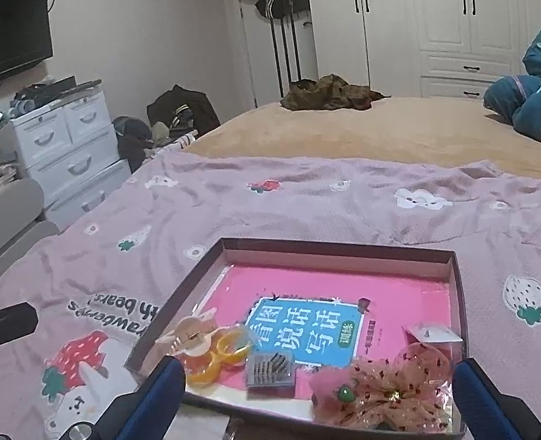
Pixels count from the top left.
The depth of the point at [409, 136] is 927 mm.
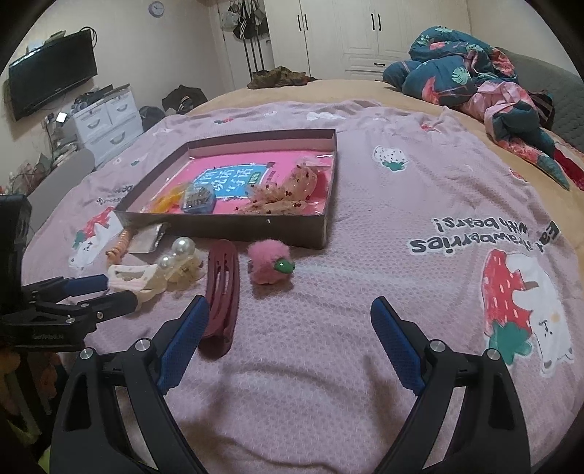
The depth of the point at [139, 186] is 308 mm.
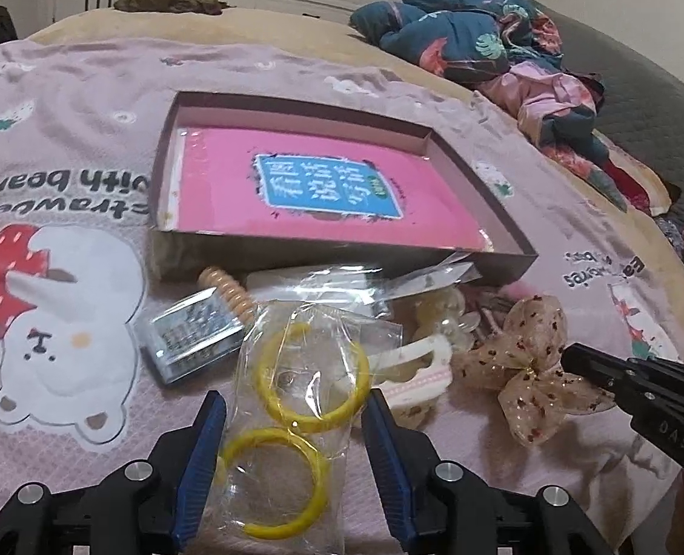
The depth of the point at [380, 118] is 414 mm.
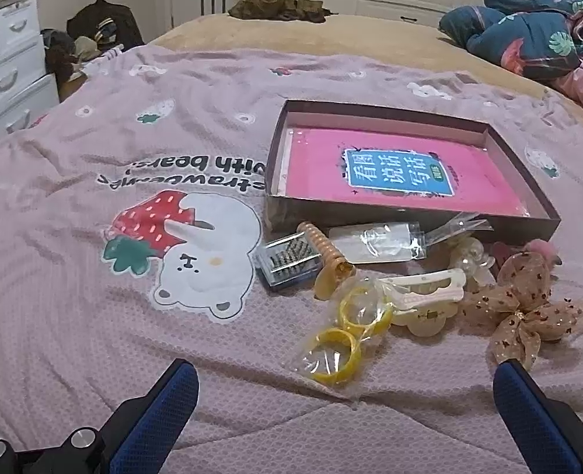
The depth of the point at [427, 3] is 2190 mm.
